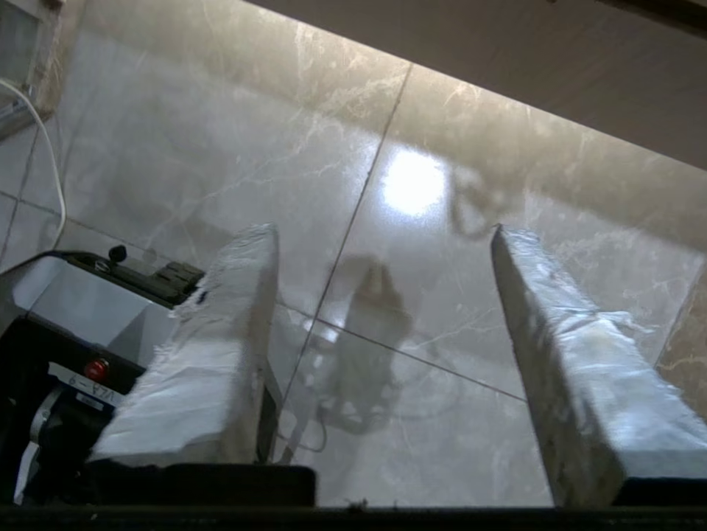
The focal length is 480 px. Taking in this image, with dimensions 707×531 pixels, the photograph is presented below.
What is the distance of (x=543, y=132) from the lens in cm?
73.4

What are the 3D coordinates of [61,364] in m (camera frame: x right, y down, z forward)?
(-0.381, 0.129, 0.616)

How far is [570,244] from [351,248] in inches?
13.62

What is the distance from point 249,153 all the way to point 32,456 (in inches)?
21.09

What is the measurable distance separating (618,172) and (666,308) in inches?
9.02

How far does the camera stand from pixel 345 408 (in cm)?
82.4

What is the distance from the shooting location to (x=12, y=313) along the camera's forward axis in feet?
2.009

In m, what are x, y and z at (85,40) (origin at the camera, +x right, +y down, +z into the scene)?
(-0.451, -0.378, 0.796)

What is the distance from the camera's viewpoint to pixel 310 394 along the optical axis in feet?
2.708

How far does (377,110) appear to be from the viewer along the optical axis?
2.479 ft

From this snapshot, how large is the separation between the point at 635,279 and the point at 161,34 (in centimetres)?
86.0

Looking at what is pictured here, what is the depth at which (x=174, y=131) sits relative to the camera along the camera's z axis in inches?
31.38

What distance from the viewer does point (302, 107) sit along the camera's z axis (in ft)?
2.521

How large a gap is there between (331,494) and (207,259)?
1.531ft

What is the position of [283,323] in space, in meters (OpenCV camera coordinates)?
(-0.121, 0.100, 0.824)

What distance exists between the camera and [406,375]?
80.7cm

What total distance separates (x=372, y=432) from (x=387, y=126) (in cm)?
51.2

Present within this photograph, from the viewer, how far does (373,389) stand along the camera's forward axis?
815 mm
